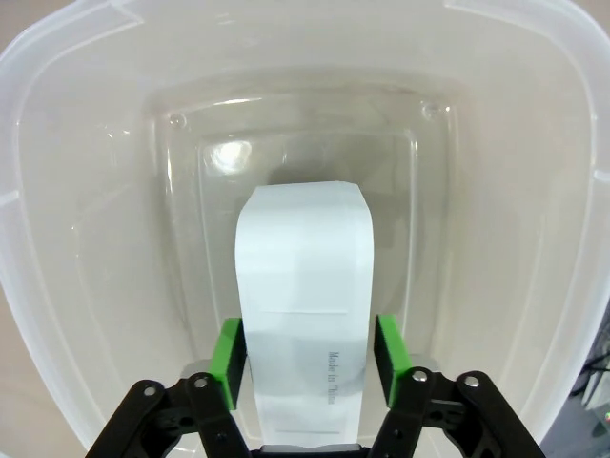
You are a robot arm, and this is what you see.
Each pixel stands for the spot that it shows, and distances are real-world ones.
1. I'd like to know the distance between the spot at <213, 65> and the spot at <209, 170>. Reply in plain English.
A straight line from the spot at <213, 65> to the spot at <209, 170> would be 0.055 m long.
2. What's the depth to the bare white clock at <303, 304>? Reply in plain English.
The distance between the lens and the bare white clock at <303, 304> is 0.111 m.
3. Judge whether the spot at <269, 216> lies more than 0.2 m away from the camera. True or false?
false
4. What's the depth of the spot at <209, 170> in this frame? Reply in plain English.
The camera sees the spot at <209, 170> at a depth of 0.178 m.
5. Assess if the spot at <213, 65> is at a larger distance from the camera than the spot at <161, 213>. True or false?
false
6. depth check: the spot at <476, 274> vs the spot at <81, 368>, which is farther
Reply in plain English.
From the camera's viewpoint, the farther of the spot at <476, 274> and the spot at <81, 368> is the spot at <476, 274>.
